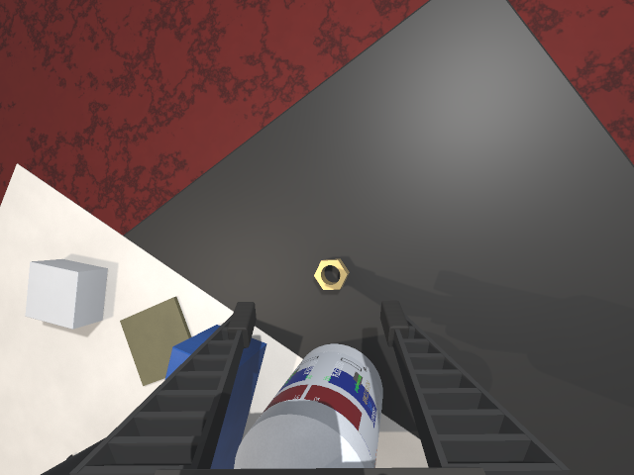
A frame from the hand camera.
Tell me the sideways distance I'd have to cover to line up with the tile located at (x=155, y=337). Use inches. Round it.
left by 5 inches
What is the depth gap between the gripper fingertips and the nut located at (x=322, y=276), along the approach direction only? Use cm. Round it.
about 5 centimeters
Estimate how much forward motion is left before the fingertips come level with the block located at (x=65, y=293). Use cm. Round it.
about 7 centimeters
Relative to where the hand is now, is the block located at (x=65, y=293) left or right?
left
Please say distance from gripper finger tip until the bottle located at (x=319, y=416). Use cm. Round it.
about 5 centimeters
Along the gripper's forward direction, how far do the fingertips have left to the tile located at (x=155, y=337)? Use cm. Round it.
about 7 centimeters
